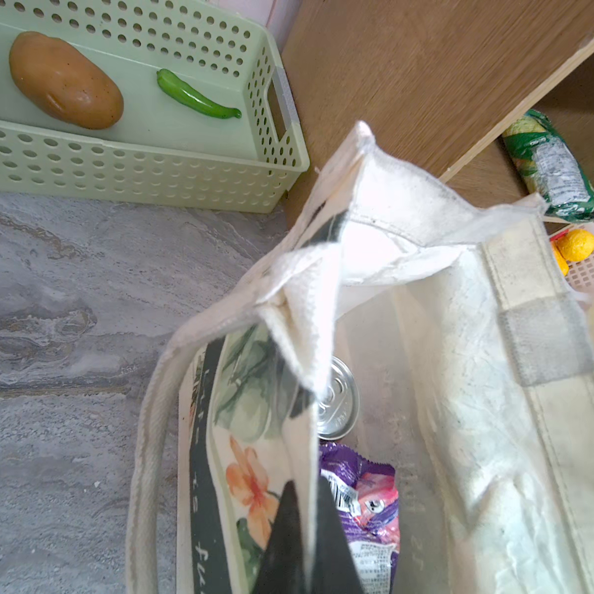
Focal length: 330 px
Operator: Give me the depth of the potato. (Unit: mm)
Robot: 291 mm
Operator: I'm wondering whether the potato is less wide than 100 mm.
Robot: yep
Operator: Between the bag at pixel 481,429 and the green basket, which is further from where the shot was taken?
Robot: the green basket
